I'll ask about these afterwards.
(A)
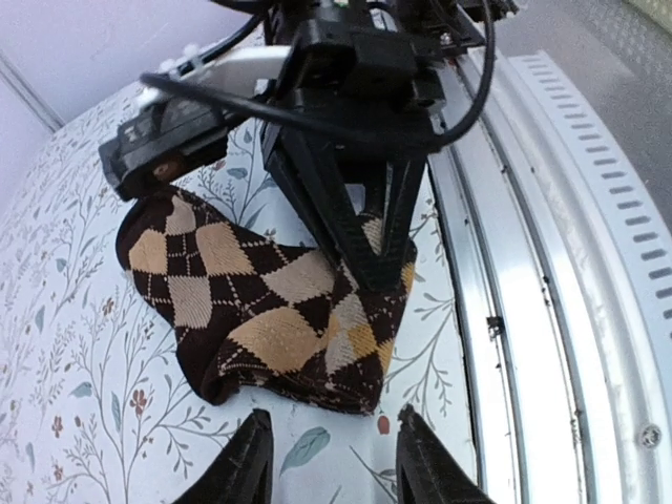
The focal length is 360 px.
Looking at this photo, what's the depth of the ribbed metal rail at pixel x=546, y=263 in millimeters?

154 mm

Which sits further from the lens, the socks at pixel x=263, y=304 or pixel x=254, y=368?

the socks at pixel x=263, y=304

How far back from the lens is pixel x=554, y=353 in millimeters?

131 mm

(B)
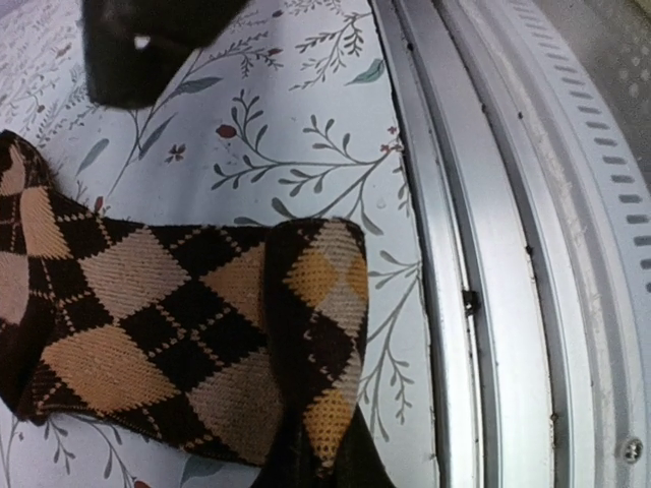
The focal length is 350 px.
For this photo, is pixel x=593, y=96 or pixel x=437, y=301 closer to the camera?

pixel x=437, y=301

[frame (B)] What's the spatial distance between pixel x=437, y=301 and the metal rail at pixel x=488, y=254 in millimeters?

27 mm

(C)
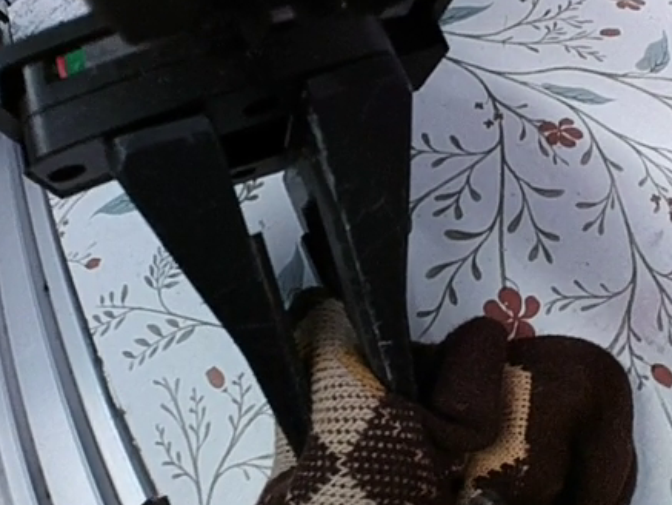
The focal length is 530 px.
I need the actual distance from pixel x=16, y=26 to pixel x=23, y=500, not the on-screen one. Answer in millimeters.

474 mm

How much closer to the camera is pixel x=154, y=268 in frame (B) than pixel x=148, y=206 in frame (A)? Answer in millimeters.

106 mm

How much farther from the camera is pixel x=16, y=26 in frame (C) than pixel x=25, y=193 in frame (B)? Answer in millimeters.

314 mm

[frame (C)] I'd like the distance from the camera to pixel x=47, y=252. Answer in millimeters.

223 mm

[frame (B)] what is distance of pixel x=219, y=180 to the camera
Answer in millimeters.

138 mm

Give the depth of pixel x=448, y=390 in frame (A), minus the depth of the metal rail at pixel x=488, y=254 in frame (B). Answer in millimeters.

23 mm

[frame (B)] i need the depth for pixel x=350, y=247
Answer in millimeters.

98 mm

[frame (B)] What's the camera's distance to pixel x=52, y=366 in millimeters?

91 mm

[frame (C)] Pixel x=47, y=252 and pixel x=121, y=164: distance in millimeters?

174 mm

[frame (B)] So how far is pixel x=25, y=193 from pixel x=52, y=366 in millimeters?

82 mm

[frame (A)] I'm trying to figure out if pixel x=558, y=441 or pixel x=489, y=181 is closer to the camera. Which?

pixel x=558, y=441

